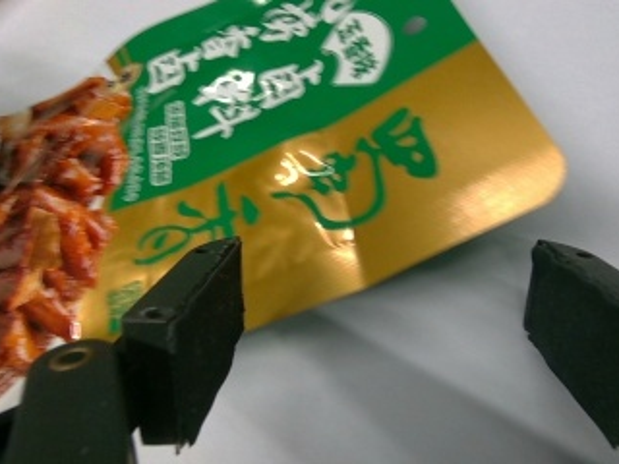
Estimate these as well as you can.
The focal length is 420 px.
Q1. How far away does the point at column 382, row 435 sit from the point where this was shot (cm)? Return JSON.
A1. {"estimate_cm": 10.0}

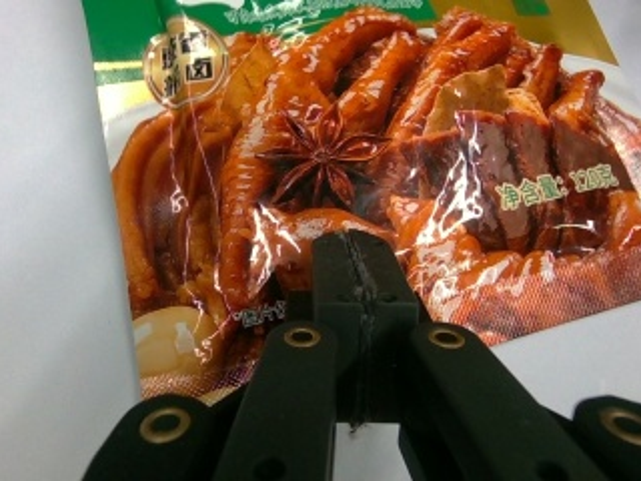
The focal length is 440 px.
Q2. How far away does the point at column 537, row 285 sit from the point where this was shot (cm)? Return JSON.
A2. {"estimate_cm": 12.2}

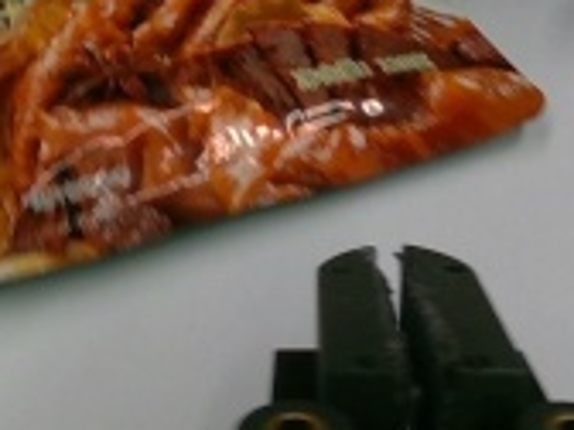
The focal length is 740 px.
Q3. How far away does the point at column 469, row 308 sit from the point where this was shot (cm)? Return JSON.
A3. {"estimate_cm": 8.5}

